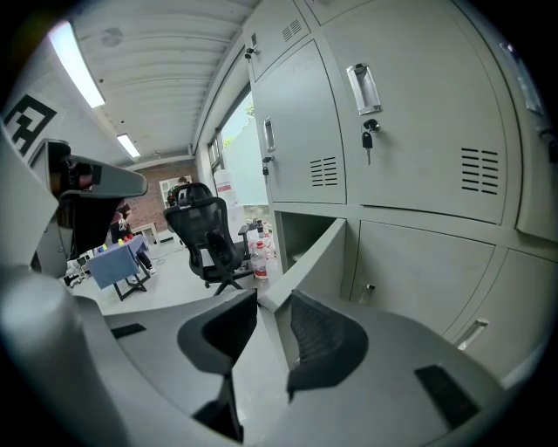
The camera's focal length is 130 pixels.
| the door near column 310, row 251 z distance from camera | 16 centimeters |
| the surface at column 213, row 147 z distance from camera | 306 centimeters |
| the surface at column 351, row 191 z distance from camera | 24 centimeters |
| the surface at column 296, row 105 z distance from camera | 26 centimeters |
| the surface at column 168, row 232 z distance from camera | 350 centimeters |
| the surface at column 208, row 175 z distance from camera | 332 centimeters |
